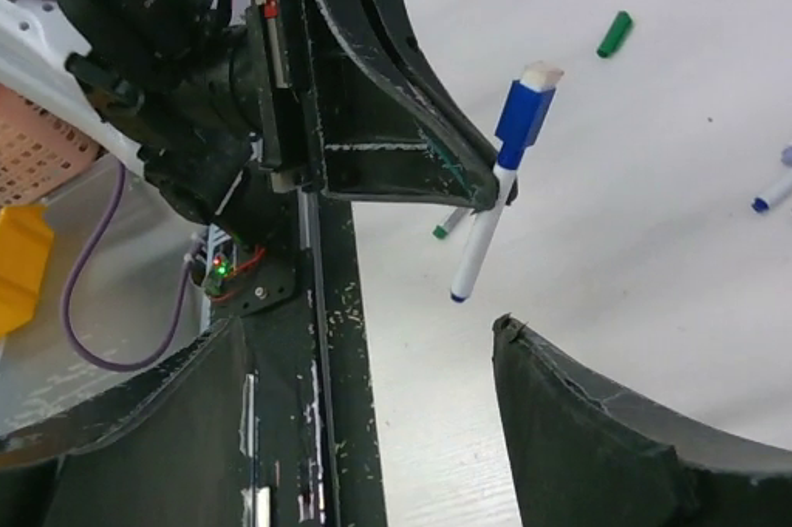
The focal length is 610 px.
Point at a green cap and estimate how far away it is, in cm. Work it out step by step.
Location: (621, 25)
Opposite edges: (603, 58), (628, 14)
Size in the image = √((628 − 603)² + (58 − 14)²) = 51 px
Real size ≈ 4.3 cm
Distance from the camera = focal length × real size ÷ size in the image = 610 × 4.3 ÷ 51 = 51.4 cm
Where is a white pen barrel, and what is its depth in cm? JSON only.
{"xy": [484, 226], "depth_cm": 24.9}
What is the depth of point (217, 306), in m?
0.58
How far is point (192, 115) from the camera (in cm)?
33.6
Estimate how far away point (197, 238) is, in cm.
65.2
